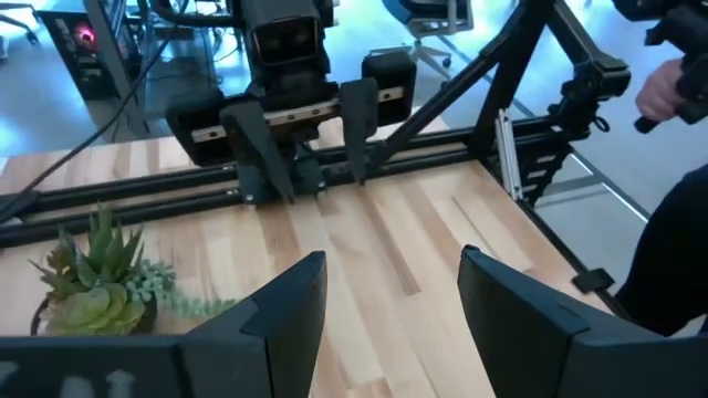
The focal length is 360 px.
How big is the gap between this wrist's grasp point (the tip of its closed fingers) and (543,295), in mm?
46

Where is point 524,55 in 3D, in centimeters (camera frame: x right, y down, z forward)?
(24.9, -21.9, 52.9)

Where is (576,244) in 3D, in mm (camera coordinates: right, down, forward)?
(1034, 197, 1676)

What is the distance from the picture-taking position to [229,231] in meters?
0.497

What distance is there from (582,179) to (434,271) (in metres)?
1.956

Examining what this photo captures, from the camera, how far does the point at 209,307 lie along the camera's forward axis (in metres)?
0.408

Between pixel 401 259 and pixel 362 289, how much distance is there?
0.240 ft

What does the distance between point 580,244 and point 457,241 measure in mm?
1471

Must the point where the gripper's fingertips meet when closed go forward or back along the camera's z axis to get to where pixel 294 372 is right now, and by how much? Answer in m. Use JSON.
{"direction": "back", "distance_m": 0.036}

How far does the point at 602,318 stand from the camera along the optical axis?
6.2 centimetres

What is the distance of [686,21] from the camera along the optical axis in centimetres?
51.1

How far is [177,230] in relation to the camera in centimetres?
49.0

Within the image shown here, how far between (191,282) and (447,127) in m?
0.531

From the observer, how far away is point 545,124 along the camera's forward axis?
73.7cm

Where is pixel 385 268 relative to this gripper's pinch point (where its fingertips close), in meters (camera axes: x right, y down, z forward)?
(0.027, 0.068, 0.371)

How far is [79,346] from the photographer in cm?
3.5

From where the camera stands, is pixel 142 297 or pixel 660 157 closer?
pixel 142 297

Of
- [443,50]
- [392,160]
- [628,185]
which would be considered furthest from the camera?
[443,50]

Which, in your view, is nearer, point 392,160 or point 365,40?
point 392,160

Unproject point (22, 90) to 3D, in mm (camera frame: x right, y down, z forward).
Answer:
(-2015, -680, 2136)

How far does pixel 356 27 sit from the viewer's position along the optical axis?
305.7cm

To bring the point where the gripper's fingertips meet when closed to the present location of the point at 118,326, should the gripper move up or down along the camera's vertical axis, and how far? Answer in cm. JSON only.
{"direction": "down", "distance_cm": 9.6}

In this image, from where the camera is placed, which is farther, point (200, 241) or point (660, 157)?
point (660, 157)

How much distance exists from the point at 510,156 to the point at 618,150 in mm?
2144

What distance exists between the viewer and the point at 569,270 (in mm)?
508

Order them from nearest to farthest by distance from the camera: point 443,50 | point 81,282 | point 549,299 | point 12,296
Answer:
point 549,299, point 81,282, point 12,296, point 443,50

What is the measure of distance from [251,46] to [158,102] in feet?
6.588
